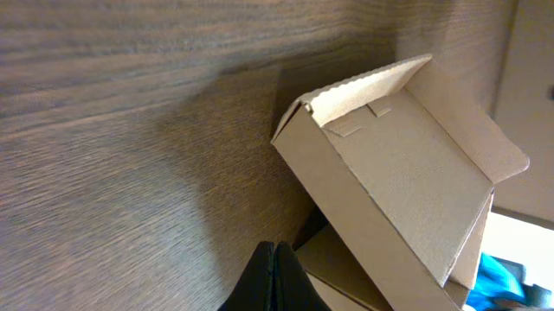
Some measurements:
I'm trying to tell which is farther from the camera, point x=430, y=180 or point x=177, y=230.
Point x=430, y=180
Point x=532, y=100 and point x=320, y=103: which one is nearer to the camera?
Point x=320, y=103
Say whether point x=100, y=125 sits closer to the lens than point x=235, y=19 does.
Yes
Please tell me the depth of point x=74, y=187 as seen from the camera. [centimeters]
10.8cm
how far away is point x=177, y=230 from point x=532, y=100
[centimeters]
96.5cm
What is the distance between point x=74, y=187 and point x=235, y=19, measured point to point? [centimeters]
10.7cm
